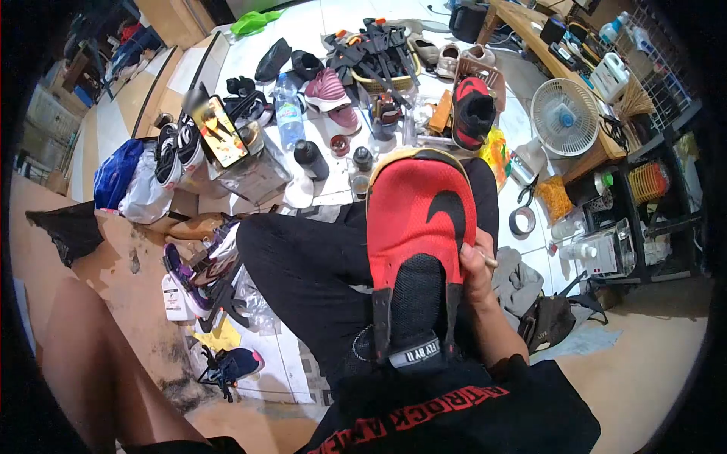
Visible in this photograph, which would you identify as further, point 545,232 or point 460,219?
point 545,232

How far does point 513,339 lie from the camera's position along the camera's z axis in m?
0.29

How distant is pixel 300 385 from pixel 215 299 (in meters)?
0.36

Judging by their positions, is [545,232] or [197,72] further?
[197,72]

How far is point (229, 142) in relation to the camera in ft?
1.37

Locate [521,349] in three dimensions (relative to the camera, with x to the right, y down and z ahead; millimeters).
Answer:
(278, 226, 296)

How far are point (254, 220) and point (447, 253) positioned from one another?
1.405 feet

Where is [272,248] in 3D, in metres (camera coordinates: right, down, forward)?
(-0.198, 0.054, 0.465)

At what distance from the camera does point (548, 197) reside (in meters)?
0.57

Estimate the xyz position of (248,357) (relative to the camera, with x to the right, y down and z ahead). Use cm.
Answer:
(-34.2, 39.8, 53.7)

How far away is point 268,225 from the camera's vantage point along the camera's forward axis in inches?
18.78

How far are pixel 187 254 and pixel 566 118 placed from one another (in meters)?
1.22

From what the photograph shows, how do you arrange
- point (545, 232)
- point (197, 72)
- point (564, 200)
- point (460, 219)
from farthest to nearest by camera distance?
point (197, 72) > point (545, 232) > point (564, 200) > point (460, 219)

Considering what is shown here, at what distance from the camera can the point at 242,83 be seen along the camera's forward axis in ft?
2.21

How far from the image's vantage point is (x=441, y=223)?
0.19 m

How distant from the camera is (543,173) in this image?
2.026 ft

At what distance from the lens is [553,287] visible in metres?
0.56

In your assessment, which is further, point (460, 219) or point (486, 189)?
point (486, 189)

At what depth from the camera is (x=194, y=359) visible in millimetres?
568

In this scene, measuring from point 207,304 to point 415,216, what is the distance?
0.68m

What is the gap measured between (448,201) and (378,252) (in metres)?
0.08

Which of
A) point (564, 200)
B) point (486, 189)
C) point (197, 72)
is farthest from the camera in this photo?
point (197, 72)

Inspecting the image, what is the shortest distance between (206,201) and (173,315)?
427 mm
